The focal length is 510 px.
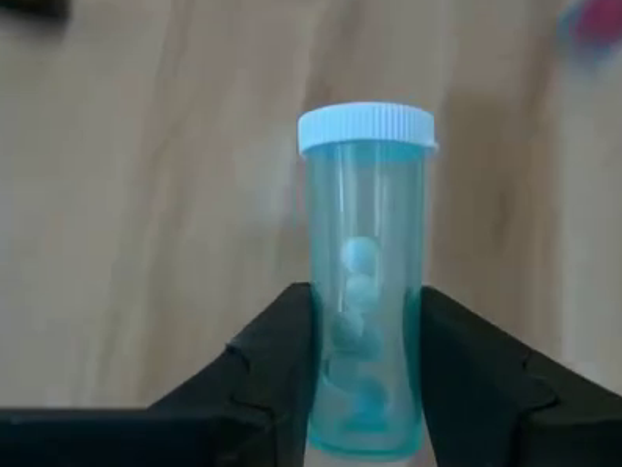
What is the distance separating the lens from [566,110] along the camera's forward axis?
0.567ft

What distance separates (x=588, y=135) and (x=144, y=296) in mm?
154

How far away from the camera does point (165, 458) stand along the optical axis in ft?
0.12

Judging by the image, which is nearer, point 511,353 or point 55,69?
point 511,353

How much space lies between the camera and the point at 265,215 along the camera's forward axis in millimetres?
144

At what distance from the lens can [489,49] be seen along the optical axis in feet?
0.56

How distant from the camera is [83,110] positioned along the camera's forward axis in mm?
140

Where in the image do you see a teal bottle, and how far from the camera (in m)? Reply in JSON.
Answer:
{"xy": [365, 304], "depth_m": 0.095}

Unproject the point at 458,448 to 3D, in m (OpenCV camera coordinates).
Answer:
(0.023, 0.033, 0.079)

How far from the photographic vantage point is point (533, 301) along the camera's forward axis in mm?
156

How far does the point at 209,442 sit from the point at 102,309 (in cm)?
10.7

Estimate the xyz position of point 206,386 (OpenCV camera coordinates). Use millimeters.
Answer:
(-13, 19, 64)

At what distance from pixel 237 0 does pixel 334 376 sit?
11.9 cm

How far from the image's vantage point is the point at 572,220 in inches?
6.48

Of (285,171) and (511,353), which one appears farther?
(285,171)

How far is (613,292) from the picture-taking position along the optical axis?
0.16m

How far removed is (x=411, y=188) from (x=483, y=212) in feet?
0.22

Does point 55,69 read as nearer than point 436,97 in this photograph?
Yes
